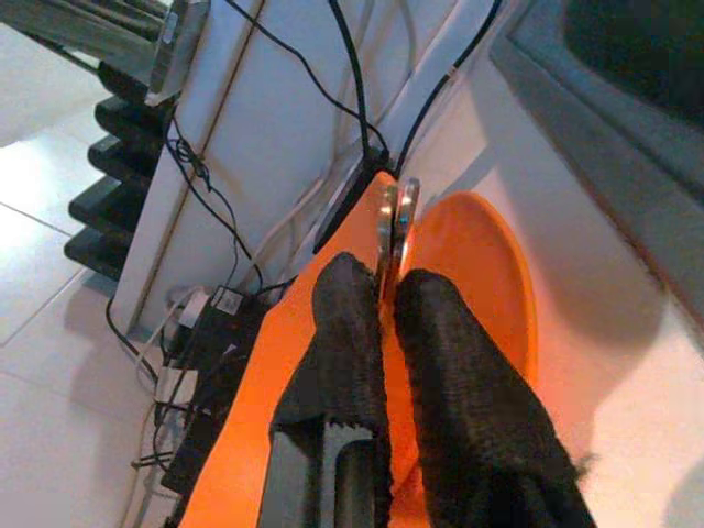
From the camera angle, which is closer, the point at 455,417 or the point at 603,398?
the point at 455,417

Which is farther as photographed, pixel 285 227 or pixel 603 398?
pixel 285 227

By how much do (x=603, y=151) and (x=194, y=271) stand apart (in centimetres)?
57.0

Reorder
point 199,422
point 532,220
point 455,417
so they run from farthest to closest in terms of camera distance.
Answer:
point 199,422 → point 532,220 → point 455,417

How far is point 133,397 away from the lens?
2.205 feet

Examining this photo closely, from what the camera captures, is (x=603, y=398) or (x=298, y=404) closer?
(x=298, y=404)

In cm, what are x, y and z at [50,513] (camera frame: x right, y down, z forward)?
(-37.8, 30.3, 54.6)

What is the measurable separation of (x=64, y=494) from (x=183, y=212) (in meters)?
0.389

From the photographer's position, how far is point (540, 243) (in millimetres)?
185

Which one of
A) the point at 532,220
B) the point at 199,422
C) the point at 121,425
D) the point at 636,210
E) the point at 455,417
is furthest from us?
the point at 121,425

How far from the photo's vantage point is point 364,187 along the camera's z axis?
0.472 metres

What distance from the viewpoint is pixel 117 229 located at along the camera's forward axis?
0.645m

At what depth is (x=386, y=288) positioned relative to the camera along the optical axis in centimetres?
10.2

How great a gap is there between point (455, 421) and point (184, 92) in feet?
1.623

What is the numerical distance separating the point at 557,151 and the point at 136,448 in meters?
0.669

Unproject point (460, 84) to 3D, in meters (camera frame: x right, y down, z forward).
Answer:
(0.095, -0.168, 0.403)

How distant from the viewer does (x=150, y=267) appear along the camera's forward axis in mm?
633

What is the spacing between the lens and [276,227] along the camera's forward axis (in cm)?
56.6

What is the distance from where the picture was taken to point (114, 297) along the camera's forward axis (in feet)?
2.228

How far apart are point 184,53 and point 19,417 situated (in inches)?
20.40

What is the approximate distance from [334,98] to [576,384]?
0.396m

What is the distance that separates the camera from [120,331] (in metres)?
0.703

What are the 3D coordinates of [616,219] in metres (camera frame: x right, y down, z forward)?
(0.090, -0.017, 0.151)
